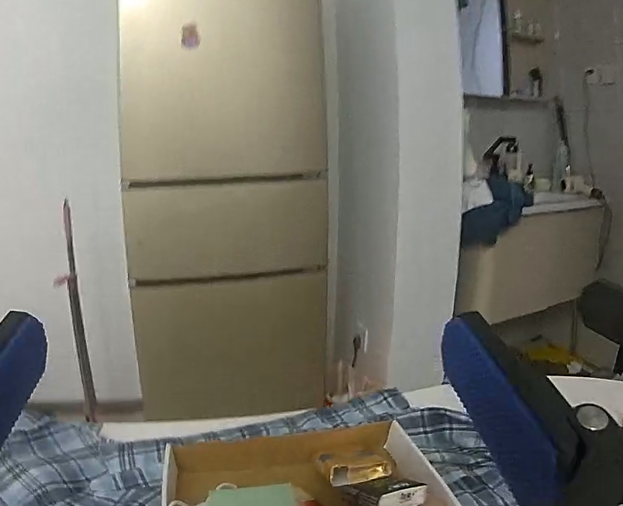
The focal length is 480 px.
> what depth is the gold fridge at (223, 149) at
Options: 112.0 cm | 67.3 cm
112.0 cm
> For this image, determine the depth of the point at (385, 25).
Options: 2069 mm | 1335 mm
1335 mm
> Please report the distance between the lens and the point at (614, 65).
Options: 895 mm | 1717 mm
1717 mm
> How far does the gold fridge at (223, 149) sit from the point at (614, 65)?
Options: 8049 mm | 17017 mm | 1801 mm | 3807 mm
1801 mm
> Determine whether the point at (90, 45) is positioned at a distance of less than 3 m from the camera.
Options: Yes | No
Yes
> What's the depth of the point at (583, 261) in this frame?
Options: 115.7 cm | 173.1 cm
173.1 cm
